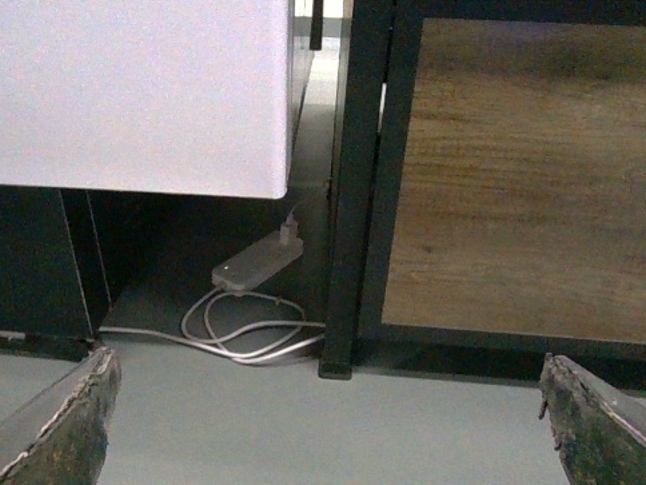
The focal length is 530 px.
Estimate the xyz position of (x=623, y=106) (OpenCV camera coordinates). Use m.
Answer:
(0.334, -0.151, 0.621)

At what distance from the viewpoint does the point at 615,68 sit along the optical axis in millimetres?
602

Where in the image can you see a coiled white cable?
(243, 338)

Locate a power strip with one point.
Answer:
[254, 263]

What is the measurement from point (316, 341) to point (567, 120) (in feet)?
1.787

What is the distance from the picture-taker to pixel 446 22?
1.925 feet

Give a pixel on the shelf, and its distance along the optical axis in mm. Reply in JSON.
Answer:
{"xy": [365, 131], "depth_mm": 659}

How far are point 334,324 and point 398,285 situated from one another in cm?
12.5

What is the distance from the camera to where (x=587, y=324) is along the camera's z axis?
0.781 meters

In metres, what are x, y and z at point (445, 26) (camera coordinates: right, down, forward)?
(0.130, -0.233, 0.589)

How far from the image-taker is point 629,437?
8.0cm

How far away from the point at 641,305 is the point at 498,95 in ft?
1.231

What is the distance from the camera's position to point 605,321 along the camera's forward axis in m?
0.777

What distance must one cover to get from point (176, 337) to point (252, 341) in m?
0.135

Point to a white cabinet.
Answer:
[68,50]

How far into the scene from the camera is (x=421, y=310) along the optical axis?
0.783 metres

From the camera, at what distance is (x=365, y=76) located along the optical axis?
62.5 cm

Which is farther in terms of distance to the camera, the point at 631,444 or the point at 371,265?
the point at 371,265

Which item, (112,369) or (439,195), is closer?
(112,369)

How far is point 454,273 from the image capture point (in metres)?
0.745

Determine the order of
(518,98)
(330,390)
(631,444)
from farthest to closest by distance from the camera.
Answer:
1. (330,390)
2. (518,98)
3. (631,444)
